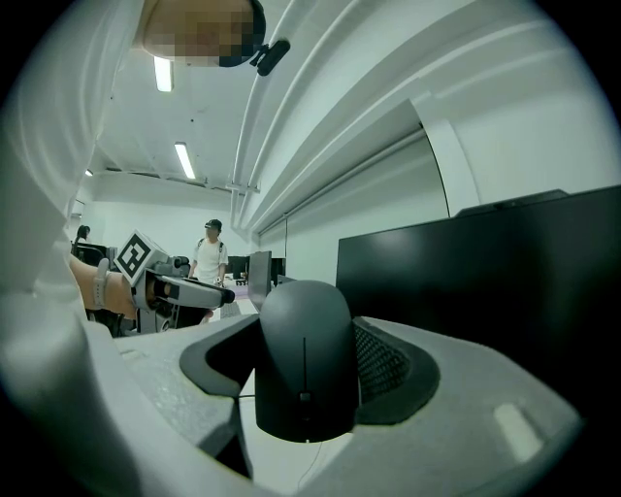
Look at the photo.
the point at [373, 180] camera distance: 816 millimeters
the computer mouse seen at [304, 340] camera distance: 91 millimeters
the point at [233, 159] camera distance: 2749 millimeters
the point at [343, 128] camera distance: 795 millimeters
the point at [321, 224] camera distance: 1298 millimeters
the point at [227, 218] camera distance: 4171 millimeters
